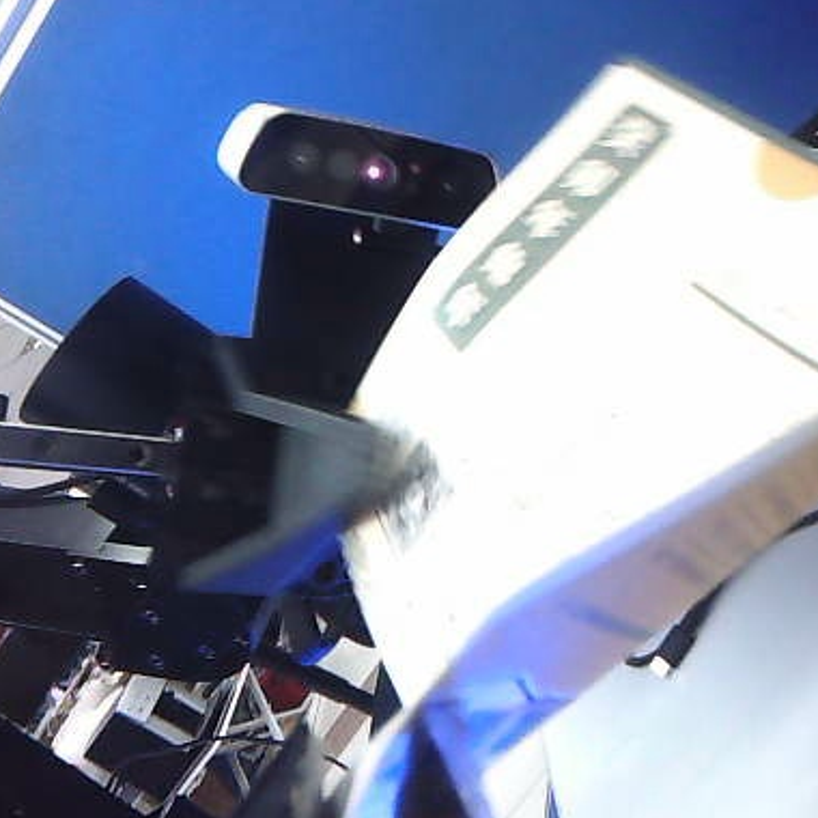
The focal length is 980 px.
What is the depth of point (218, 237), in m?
0.570
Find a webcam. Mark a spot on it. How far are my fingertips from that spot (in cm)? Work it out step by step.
Where the fingertips would meet: pixel (360, 733), depth ≈ 9.6 cm
Webcam: pixel (289, 156), depth ≈ 25.9 cm
Forward = object depth − fingertip depth = 25.9 − 9.6 = 16.3 cm
Right of the fingertips ≈ -3.4 cm
Down from the fingertips ≈ -8.9 cm
Straight-line distance = √(forward² + right² + down²) = √(16.3² + (-3.4)² + (-8.9)²) = 18.9 cm
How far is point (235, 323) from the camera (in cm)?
58.0
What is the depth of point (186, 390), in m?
0.237
